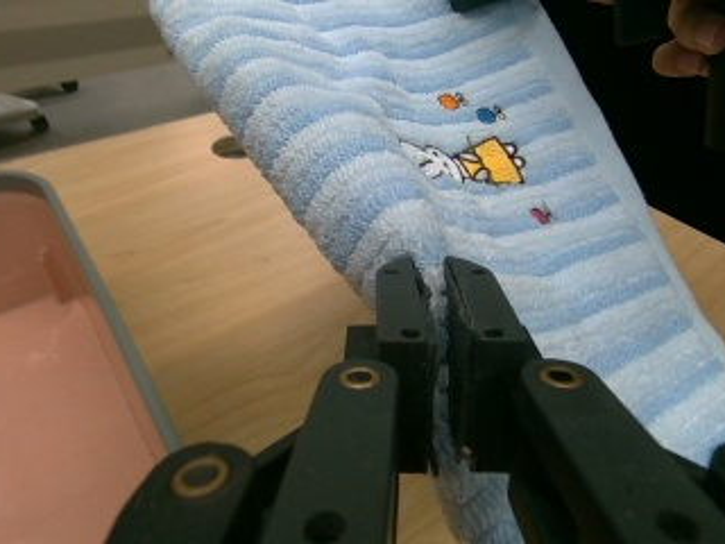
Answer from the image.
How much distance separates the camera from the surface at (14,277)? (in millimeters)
About 299 millimeters

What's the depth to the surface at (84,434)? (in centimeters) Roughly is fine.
About 25 centimeters

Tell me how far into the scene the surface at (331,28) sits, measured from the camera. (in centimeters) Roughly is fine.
About 19 centimeters

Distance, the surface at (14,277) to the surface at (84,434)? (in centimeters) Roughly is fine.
About 11 centimeters

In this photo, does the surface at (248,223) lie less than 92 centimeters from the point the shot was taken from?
Yes

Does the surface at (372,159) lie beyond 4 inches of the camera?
Yes

